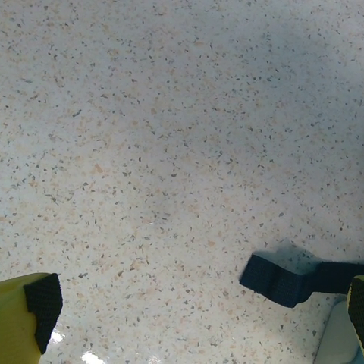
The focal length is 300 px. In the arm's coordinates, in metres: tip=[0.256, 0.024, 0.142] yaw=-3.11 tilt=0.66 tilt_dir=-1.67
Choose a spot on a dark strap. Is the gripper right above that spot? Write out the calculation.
Dark strap: at (289, 280)
Going straight down, the gripper lands at: (183, 261)
Error right in the picture: about 0.081 m
Error up in the picture: about -0.014 m
Picture right, in the arm's axes = (cos(yaw), sin(yaw)) = (cos(-3.11), sin(-3.11)) = (-1.000, -0.032)
Picture up, in the arm's axes = (-sin(yaw), cos(yaw)) = (0.032, -1.000)
Move = error right * picture right + error up * picture up = 0.081 * (-1.000, -0.032) + (-0.014) * (0.032, -1.000) = (-0.081, 0.011) m
Target = tip + move = (0.256, 0.024) + (-0.081, 0.011) = (0.175, 0.035) m
Distance to move = sqrt((-0.081)^2 + 0.011^2) = 0.082 m
Lined up (within 0.02 m)? 0.082 >= 0.02, so no
